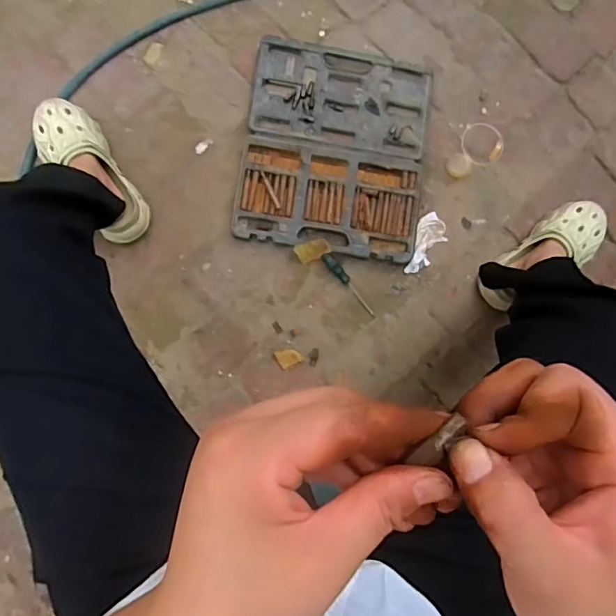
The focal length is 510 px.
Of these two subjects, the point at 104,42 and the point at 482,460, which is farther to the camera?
the point at 104,42

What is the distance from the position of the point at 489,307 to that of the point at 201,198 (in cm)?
57.6

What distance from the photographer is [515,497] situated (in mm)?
174

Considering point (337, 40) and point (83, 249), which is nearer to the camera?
point (83, 249)

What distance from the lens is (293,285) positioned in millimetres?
940

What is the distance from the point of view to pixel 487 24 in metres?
1.02

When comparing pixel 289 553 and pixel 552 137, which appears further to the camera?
pixel 552 137

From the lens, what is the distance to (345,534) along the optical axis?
17.9 centimetres

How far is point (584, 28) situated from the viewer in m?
1.04

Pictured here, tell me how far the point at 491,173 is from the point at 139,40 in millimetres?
713

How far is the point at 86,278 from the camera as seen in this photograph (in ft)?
1.73

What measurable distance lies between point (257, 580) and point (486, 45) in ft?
3.65

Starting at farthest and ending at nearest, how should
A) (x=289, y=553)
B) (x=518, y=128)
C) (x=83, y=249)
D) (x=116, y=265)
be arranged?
(x=518, y=128) > (x=116, y=265) > (x=83, y=249) > (x=289, y=553)

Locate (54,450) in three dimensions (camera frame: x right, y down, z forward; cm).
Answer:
(-24.2, 13.6, 48.9)

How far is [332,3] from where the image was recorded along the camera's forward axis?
100.8cm

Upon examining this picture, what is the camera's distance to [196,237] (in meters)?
0.95

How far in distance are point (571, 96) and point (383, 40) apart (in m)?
0.39

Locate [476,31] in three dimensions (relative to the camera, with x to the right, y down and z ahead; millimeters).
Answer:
(335, -552, 1020)

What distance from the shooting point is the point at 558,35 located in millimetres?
1039

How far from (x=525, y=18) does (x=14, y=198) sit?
3.350ft

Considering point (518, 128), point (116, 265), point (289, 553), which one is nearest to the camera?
point (289, 553)

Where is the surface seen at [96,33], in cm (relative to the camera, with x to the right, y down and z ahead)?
(-39.8, -51.6, 96.4)

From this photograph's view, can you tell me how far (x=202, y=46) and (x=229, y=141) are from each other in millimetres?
196
